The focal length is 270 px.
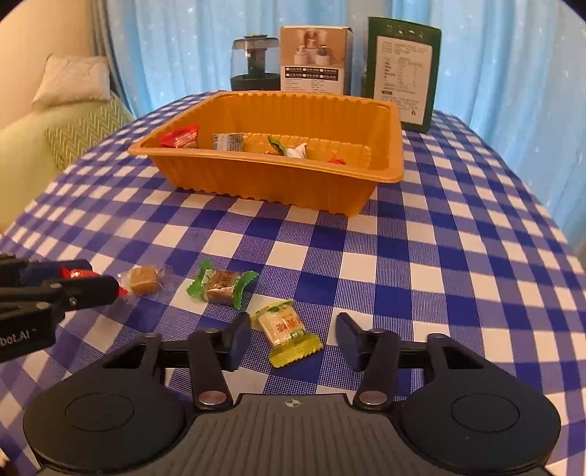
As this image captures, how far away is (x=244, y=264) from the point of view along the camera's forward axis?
0.210 meters

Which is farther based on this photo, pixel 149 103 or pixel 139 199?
pixel 149 103

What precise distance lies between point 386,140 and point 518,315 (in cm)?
21.2

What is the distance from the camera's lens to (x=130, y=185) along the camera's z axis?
0.308m

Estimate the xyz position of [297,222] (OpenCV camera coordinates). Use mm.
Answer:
(5, -28, 245)

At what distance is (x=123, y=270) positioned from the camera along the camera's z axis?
0.677 feet

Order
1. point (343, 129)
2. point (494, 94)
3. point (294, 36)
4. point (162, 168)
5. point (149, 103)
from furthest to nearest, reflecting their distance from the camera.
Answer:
1. point (149, 103)
2. point (494, 94)
3. point (294, 36)
4. point (343, 129)
5. point (162, 168)

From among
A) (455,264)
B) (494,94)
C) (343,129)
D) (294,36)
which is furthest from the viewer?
(494,94)

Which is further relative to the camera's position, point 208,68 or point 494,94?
point 208,68

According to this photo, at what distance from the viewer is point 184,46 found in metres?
0.803

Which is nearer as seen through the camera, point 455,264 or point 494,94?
point 455,264

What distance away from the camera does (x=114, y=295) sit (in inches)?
5.66

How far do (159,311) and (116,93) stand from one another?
1559 millimetres

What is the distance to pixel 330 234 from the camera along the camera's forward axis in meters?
0.234

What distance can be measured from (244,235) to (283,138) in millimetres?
210

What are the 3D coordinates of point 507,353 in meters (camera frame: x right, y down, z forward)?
(0.155, 0.071, 0.142)

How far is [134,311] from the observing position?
0.580 feet

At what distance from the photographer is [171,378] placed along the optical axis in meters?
0.139

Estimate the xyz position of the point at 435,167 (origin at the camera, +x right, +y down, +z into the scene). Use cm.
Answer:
(19.6, -11.9, 32.6)

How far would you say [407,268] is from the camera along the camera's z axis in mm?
204

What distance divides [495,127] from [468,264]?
2.247 feet

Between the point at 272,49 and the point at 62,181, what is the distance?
52.4 cm

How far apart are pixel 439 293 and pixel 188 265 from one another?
198 millimetres
